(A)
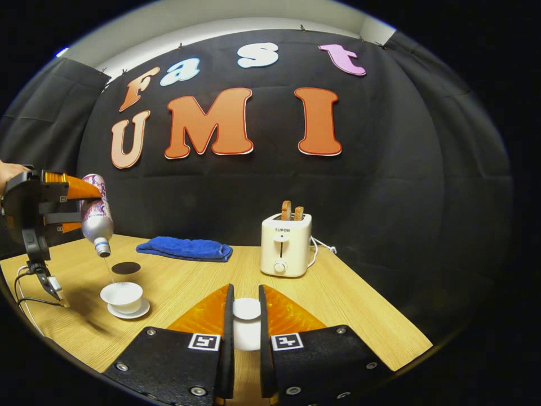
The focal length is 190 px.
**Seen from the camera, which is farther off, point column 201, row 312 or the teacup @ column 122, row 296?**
teacup @ column 122, row 296

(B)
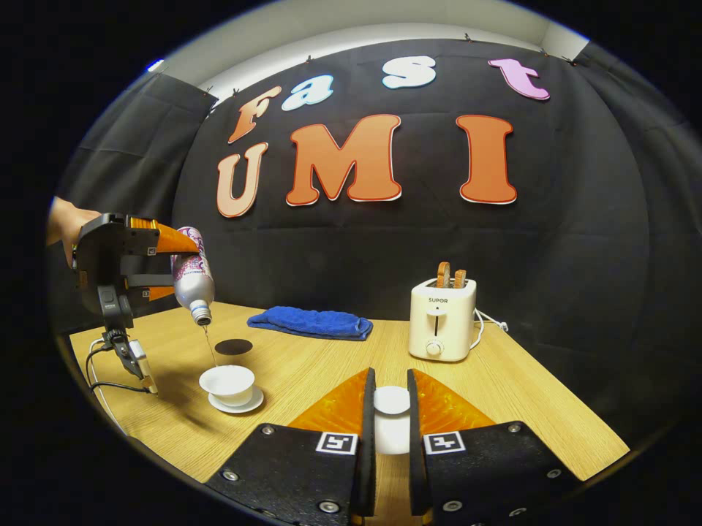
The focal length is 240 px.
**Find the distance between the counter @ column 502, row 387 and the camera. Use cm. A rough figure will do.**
27

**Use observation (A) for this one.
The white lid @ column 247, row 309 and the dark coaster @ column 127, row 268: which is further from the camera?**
dark coaster

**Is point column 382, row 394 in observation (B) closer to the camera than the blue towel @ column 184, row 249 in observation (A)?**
Yes

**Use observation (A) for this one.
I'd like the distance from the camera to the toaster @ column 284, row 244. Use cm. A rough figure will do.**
42

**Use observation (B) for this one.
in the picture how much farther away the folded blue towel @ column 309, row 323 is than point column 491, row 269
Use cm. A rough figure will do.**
9

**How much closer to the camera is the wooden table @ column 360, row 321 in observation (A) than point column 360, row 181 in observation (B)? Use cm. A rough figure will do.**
40

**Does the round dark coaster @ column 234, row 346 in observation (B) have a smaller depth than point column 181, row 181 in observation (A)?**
Yes

